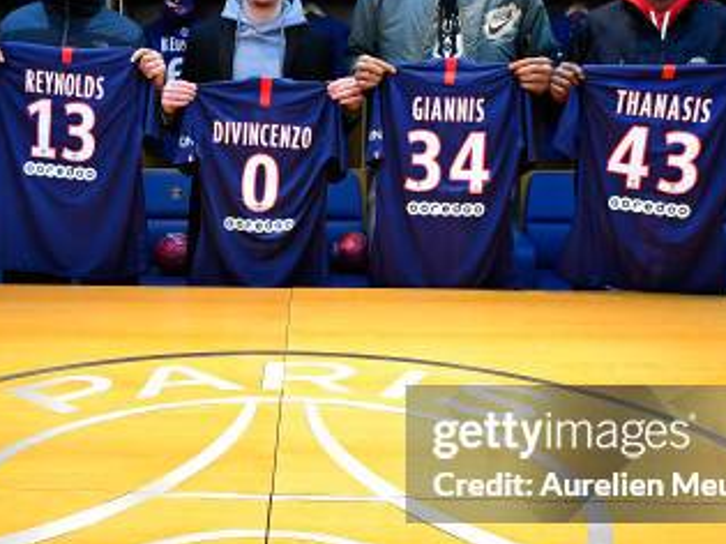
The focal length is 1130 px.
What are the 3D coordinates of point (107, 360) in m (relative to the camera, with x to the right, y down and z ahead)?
(-0.49, 0.17, 2.13)

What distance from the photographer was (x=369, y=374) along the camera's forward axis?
2.09 meters

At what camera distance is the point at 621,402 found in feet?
6.34

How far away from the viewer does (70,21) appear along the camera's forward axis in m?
3.55

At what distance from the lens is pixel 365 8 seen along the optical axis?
3.62 meters

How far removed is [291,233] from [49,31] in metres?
1.01

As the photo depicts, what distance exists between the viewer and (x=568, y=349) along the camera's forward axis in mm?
2310

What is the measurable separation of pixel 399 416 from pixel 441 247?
1.72 meters

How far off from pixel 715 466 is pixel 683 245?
6.18 ft

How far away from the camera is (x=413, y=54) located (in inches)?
140

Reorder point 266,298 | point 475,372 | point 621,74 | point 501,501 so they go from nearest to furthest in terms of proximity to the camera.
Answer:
point 501,501, point 475,372, point 266,298, point 621,74

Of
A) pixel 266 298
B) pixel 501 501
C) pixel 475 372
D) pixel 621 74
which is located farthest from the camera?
pixel 621 74

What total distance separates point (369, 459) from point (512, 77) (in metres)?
2.03

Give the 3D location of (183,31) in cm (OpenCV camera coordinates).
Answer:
(-92, -124, 576)

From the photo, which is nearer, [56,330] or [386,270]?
[56,330]

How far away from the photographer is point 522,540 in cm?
135

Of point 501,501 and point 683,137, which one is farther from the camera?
point 683,137

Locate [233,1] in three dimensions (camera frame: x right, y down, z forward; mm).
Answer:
(-412, -861, 3585)

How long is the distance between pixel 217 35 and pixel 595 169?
4.09 feet

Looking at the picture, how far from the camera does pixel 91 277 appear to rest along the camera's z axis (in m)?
3.49

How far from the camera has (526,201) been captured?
547cm

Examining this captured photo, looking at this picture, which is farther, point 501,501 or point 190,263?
point 190,263

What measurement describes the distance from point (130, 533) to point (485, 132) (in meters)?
2.32
